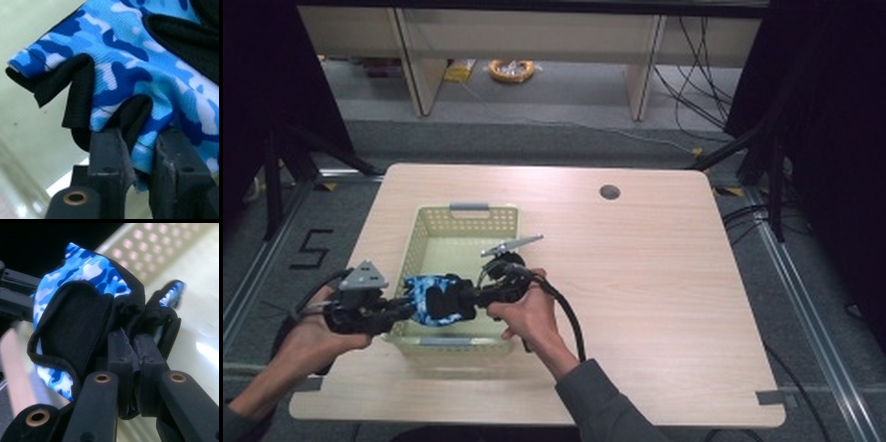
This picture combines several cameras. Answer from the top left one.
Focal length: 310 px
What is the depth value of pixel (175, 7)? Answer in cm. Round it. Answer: 10 cm
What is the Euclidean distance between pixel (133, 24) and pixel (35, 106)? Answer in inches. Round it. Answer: 6 in
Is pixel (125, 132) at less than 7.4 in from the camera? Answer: yes
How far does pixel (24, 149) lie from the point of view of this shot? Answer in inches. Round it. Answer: 8 in
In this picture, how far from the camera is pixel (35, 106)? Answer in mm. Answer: 226 mm
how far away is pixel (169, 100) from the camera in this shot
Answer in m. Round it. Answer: 0.10 m
